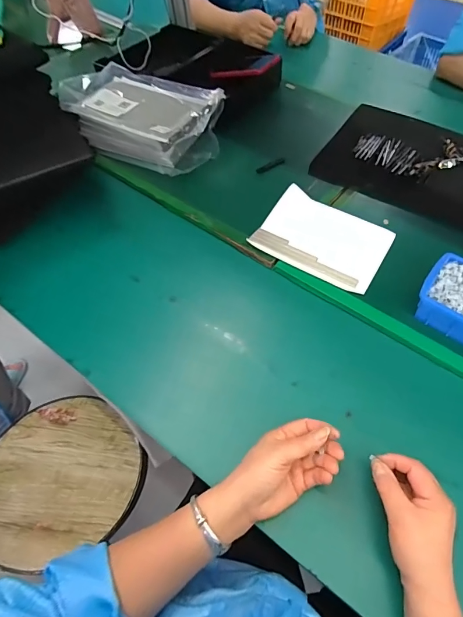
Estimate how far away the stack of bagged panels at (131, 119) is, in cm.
70.3
